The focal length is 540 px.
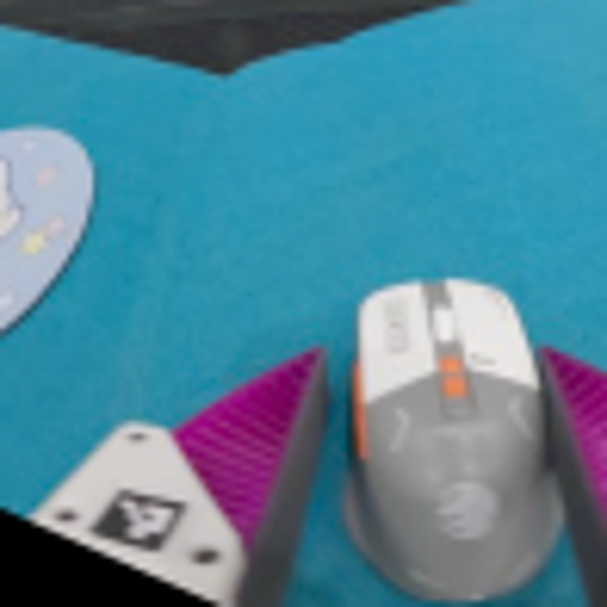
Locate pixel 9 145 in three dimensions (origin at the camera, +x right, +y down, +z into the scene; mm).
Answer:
(-224, -95, 346)

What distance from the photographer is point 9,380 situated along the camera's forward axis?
0.749 feet

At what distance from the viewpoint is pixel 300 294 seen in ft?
0.79

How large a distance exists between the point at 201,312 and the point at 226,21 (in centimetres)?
56.9

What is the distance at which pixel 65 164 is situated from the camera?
321 mm

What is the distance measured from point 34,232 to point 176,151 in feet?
0.34

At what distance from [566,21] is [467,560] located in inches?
17.32

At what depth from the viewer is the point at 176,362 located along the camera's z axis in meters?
0.23

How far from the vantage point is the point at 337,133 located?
30.9cm

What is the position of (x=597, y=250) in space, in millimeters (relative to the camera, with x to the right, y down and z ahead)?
(138, -20, 230)

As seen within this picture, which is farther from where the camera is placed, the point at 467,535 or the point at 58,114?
the point at 58,114

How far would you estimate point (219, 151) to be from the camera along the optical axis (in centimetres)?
31.2

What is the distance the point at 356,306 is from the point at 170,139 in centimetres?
17.5

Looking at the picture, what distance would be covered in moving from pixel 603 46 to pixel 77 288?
41.1 centimetres

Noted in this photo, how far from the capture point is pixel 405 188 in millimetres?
273

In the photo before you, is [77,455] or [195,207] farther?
[195,207]

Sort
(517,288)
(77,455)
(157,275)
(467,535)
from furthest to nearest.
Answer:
1. (157,275)
2. (517,288)
3. (77,455)
4. (467,535)

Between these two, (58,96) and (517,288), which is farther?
(58,96)

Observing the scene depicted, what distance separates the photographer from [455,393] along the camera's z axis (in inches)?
5.27

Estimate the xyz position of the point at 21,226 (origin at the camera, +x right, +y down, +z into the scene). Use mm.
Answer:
(-171, -32, 290)

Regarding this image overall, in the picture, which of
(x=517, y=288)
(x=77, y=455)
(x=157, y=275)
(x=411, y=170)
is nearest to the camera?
(x=77, y=455)

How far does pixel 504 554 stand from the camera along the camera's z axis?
0.12 metres
